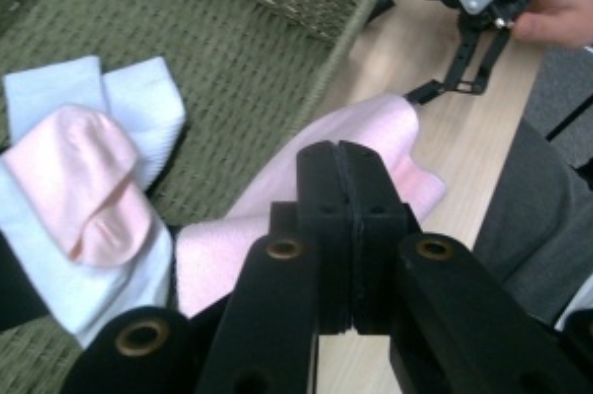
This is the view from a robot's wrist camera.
Prompt: To pick up the pink cloth at <70, 161>, how wide is it across, in inches? Reply in plain English.
Response: I'd estimate 2.8 inches.

Prompt: how long the pink cloth at <70, 161> is, in inches? Reply in plain English.
Response: 4.3 inches or so.

Prompt: I'd like the distance from the camera to the pink cloth at <70, 161>. (Unit: inches) Reply in plain English.
Response: 11.2 inches.

